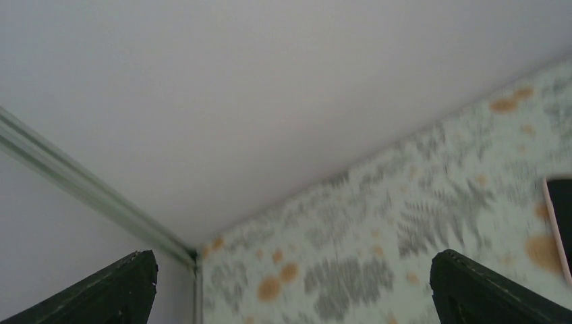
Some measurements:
Relative to my fingers, the phone is on my right.
The approach-axis offset between the TCP and the phone is 0.250 m.
